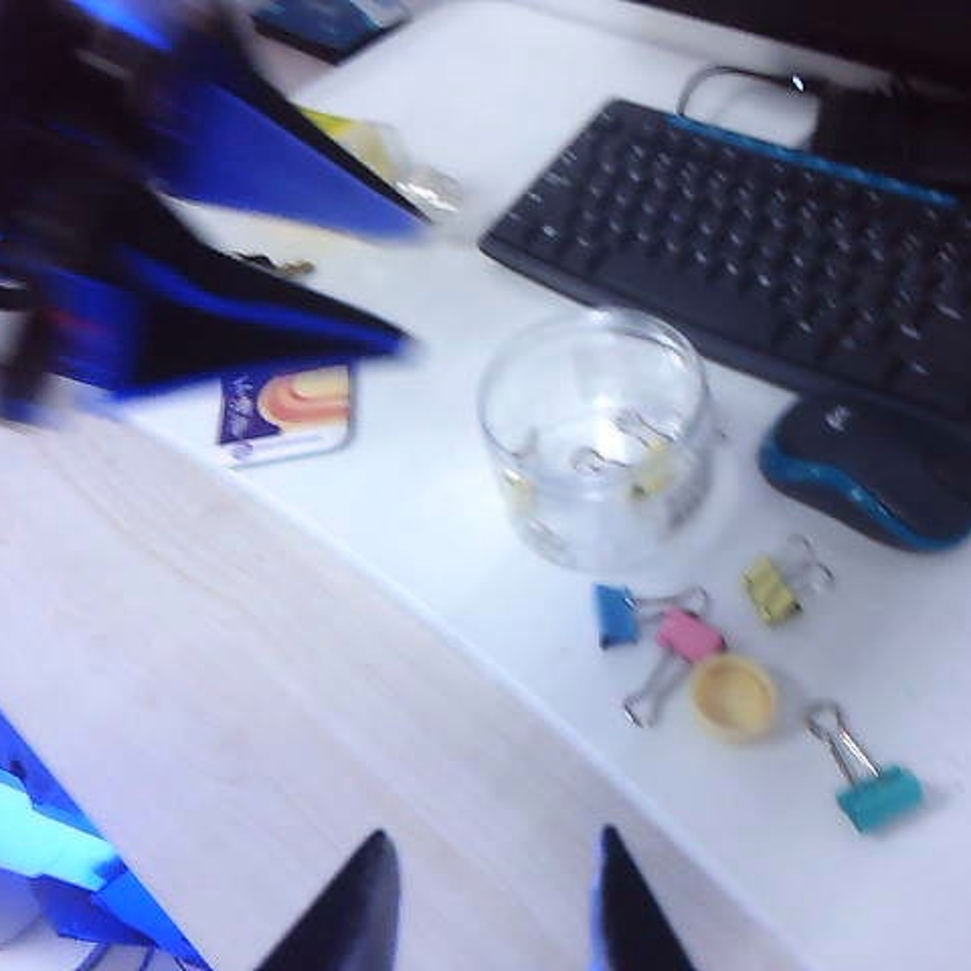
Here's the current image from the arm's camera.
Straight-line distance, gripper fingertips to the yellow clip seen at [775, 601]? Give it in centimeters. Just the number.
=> 29.5
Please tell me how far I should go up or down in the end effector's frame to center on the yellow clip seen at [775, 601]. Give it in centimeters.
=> 15.7 down
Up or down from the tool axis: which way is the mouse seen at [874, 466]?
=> down
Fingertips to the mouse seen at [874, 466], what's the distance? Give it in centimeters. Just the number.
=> 31.7
